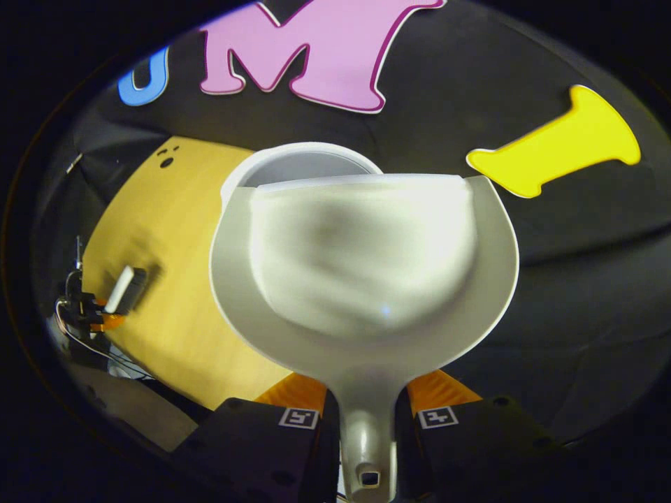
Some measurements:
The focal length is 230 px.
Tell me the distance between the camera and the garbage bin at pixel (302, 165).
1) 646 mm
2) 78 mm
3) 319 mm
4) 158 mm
3
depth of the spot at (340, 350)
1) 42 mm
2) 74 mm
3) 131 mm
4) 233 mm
3
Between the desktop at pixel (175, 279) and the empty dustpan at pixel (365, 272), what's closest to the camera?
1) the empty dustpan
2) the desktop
1
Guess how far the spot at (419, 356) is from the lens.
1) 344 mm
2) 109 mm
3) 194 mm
2
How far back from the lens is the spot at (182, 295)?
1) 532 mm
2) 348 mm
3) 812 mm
2
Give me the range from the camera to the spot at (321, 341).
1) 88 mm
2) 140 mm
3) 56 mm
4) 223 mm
2
